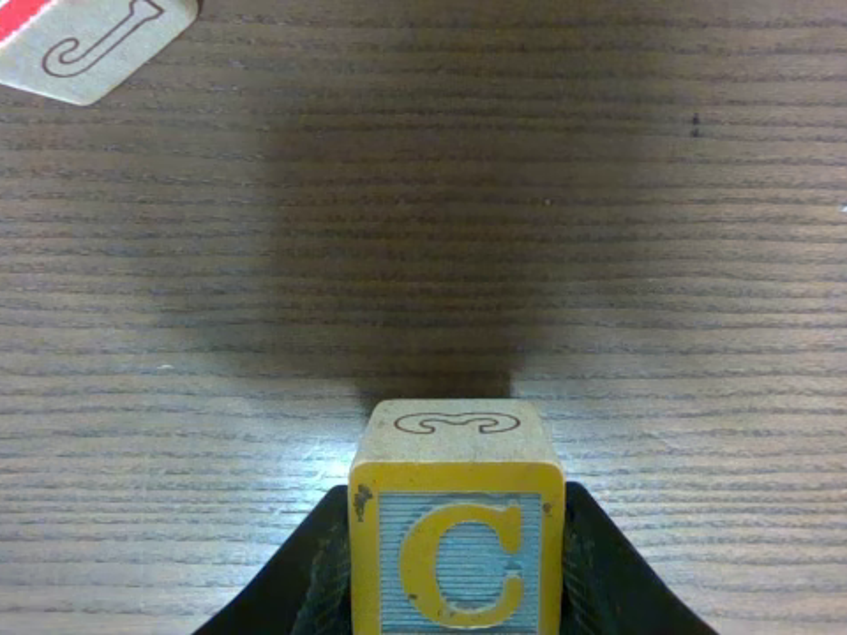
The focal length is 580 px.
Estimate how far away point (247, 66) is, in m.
0.106
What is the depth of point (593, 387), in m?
0.123
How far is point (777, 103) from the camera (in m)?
0.113
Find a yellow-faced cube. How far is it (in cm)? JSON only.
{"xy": [457, 477], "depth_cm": 7.5}
